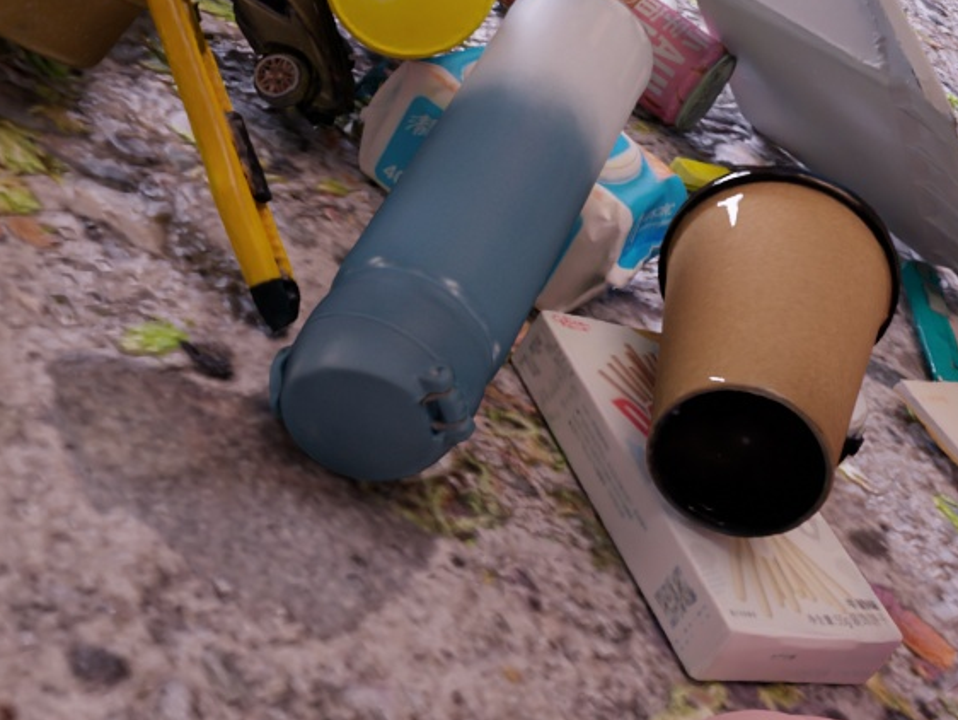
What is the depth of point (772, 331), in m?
0.515
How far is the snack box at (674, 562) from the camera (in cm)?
56.5
